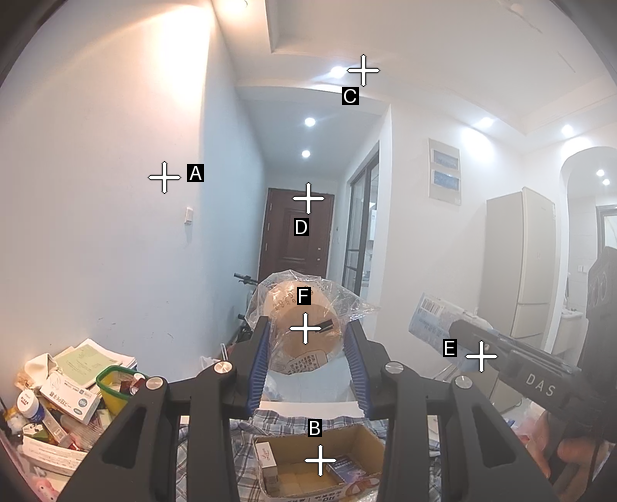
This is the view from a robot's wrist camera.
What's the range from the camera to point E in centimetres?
12.5 centimeters
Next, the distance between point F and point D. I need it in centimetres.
426.9 centimeters
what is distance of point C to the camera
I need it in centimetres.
128.4 centimeters
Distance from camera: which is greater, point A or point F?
Point A
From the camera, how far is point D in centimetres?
422.3 centimeters
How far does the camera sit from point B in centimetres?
34.4 centimeters
